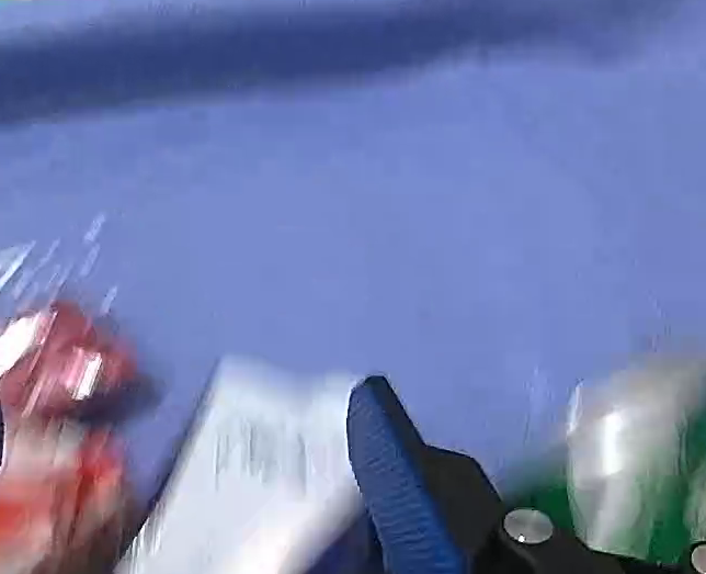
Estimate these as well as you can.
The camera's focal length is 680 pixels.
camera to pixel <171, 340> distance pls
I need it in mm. about 206 mm
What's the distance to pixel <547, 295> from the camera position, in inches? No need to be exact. about 8 in
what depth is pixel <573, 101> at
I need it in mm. about 246 mm
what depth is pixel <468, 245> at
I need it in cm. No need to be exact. about 22 cm
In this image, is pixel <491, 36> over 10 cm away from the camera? yes
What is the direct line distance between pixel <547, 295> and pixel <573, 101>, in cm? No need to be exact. about 9 cm
